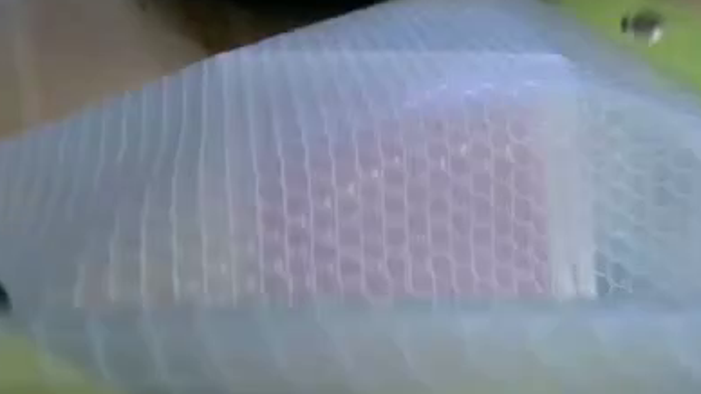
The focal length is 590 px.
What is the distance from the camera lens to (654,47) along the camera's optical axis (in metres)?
0.196

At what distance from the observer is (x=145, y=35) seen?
258 millimetres

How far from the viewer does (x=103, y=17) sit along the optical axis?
10.70 inches

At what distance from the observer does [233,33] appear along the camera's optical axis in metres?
0.244

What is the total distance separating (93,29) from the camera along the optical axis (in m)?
0.268

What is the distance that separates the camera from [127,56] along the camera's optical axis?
253mm

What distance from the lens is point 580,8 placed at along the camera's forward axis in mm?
210

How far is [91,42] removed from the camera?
264mm

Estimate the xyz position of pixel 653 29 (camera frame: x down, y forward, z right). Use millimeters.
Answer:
(-56, 200, 101)

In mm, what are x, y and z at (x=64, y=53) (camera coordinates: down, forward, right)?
(-64, 265, -129)

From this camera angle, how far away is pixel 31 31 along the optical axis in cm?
28.0

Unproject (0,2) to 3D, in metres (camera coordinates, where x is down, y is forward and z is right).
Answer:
(-0.097, 0.298, -0.176)
